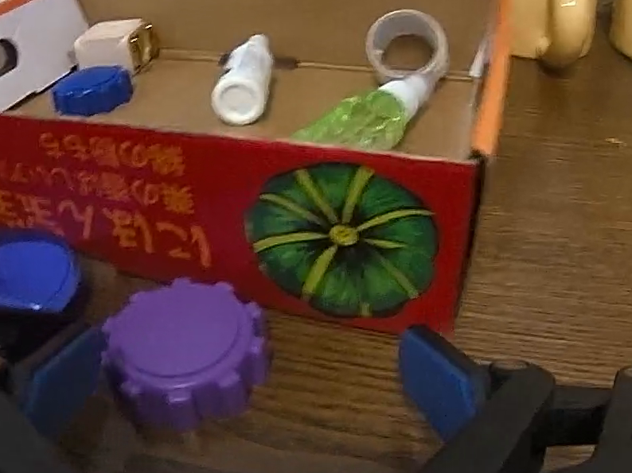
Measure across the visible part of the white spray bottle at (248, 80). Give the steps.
Real size: about 2.9 cm
Edges: (222, 69), (269, 90)
Size in pixels = sqrt((269 - 222)^2 + (90 - 69)^2) = 51 px
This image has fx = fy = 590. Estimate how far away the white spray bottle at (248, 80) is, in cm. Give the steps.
Distance = focal length * real size / size in pixels = 590 * 2.9 / 51 = 33.5 cm
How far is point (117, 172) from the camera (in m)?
0.195
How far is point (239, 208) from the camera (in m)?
0.182
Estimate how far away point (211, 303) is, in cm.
19.0
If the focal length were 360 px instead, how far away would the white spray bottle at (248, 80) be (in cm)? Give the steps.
Distance = focal length * real size / size in pixels = 360 * 2.9 / 51 = 20.5 cm
